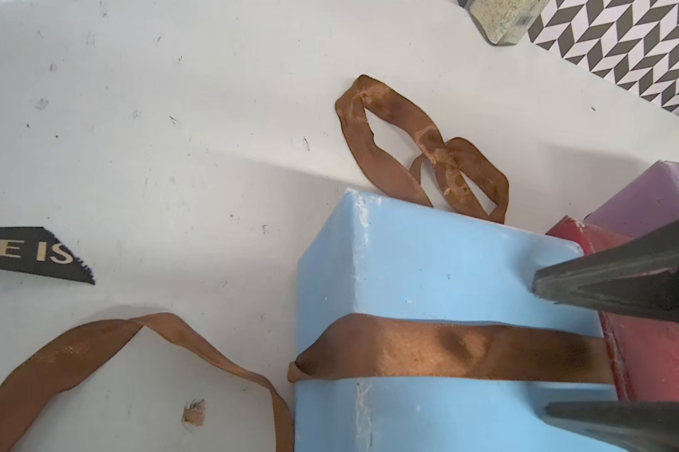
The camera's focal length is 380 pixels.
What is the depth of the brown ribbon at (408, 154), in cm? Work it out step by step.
Real span ~ 15.5 cm
Edge pixels: (336, 104), (503, 220)
Span in the image = sqrt((503 - 336)**2 + (220 - 104)**2) = 203 px
Depth = focal length * real span / span in the image = 380 * 15.5 / 203 = 29.0 cm
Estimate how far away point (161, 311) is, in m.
0.18
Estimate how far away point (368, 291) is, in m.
0.14
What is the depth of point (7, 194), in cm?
17.8
